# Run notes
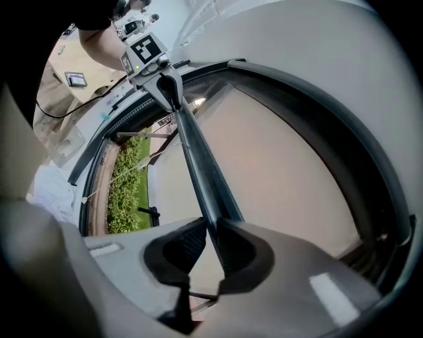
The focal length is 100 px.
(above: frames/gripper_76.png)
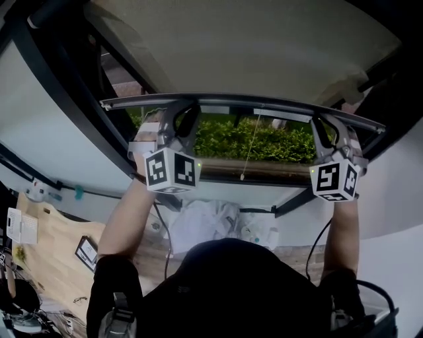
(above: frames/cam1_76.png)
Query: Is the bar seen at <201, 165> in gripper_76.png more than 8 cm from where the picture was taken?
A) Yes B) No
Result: A
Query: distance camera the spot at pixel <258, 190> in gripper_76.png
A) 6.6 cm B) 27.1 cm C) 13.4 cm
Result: B
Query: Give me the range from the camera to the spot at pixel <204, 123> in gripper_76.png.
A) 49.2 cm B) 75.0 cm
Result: A
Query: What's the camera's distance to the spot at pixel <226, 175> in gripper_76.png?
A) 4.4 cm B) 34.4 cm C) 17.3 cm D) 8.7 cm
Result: B
